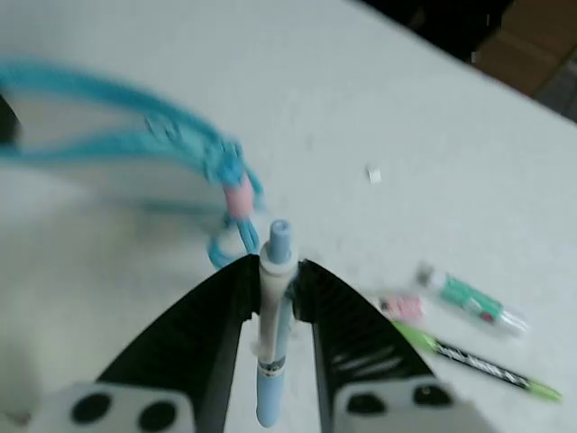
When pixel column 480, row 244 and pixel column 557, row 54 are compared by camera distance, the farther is pixel column 557, row 54.
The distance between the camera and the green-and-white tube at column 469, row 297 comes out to 33.6 centimeters.
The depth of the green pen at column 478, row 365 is 33.1 centimeters.
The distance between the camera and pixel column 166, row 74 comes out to 41.8 centimeters.
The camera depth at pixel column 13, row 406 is 30.4 centimeters.
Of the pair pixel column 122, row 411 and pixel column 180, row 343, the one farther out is pixel column 180, row 343.
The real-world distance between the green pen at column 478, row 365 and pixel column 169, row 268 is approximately 26.9 centimeters.
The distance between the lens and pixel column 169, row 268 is 35.1 centimeters.
